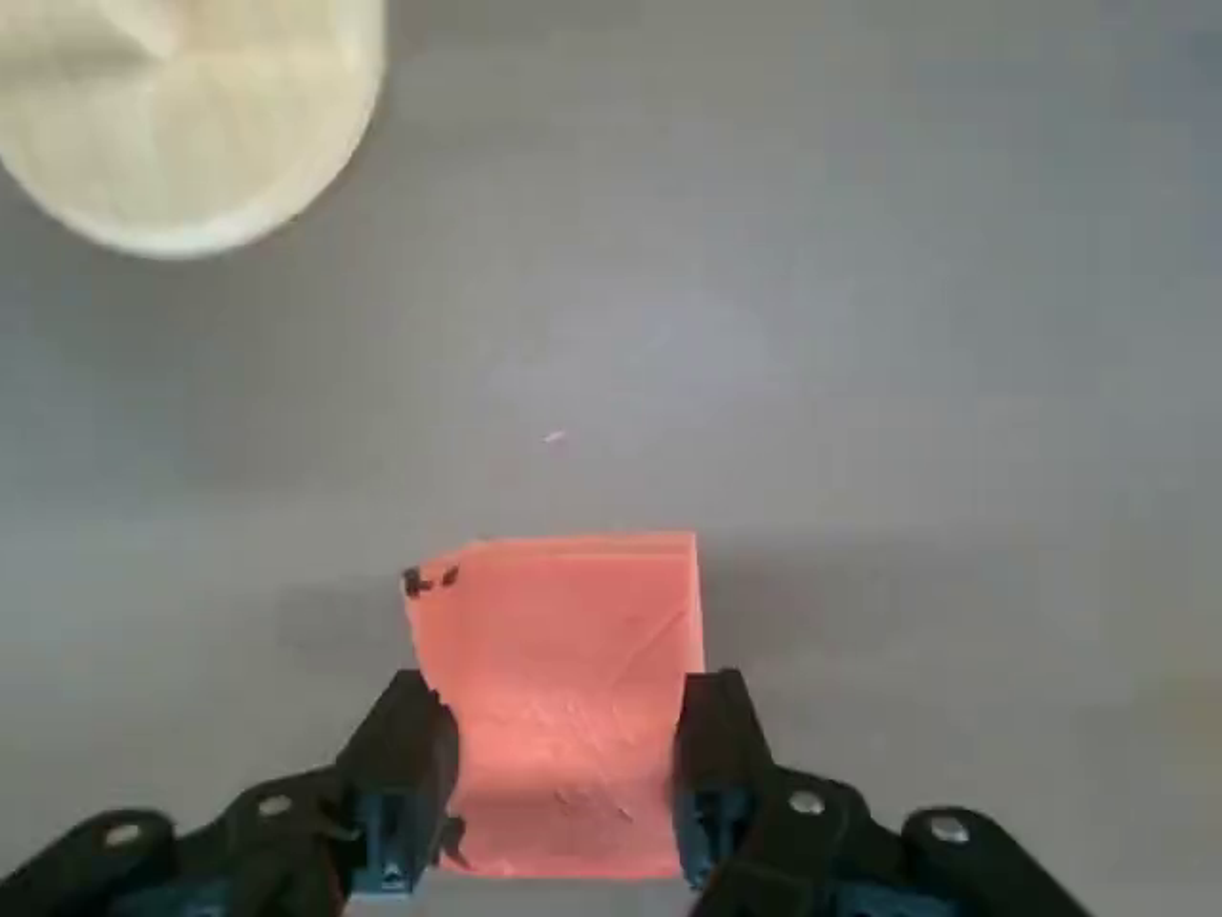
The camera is 25.5 cm above the work surface.
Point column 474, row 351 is 0.0 cm above the work surface.
